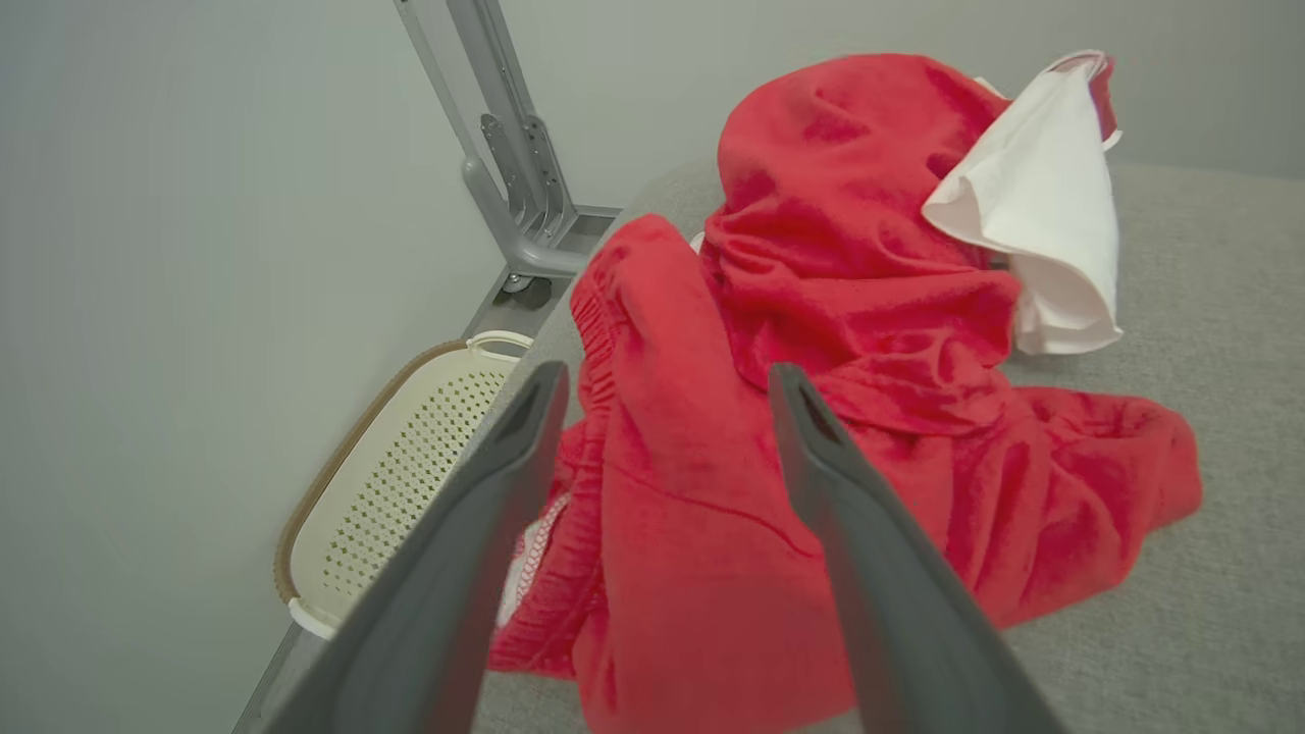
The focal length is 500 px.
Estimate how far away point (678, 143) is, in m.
0.705
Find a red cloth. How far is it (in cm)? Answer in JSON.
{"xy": [677, 610], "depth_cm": 11.1}
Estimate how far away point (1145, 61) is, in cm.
46.1
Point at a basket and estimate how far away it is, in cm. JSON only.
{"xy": [378, 482], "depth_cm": 52.5}
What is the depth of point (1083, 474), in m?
0.148
